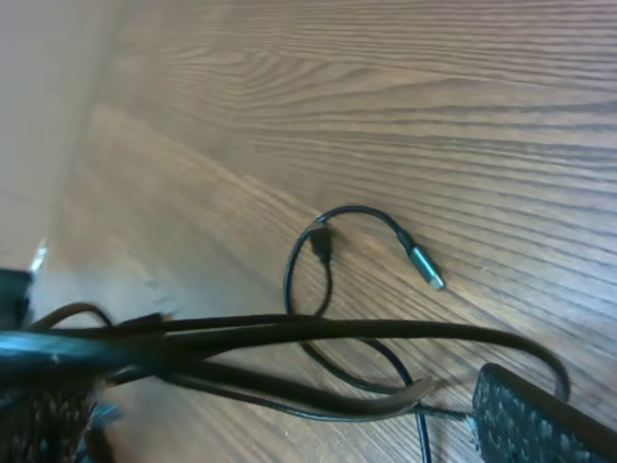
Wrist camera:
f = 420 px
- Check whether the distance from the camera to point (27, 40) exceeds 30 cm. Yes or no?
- yes
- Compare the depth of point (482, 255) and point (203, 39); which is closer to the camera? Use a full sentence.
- Looking at point (482, 255) and point (203, 39), the camera sits closer to point (482, 255).
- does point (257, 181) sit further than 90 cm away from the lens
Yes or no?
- no
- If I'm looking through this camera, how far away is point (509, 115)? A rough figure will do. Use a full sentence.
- Point (509, 115) sits 25 cm from the camera.
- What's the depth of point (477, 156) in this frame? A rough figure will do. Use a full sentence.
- Point (477, 156) appears at a camera distance of 26 cm.
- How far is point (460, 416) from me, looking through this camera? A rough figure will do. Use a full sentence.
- From the look of it, point (460, 416) is 23 cm from the camera.
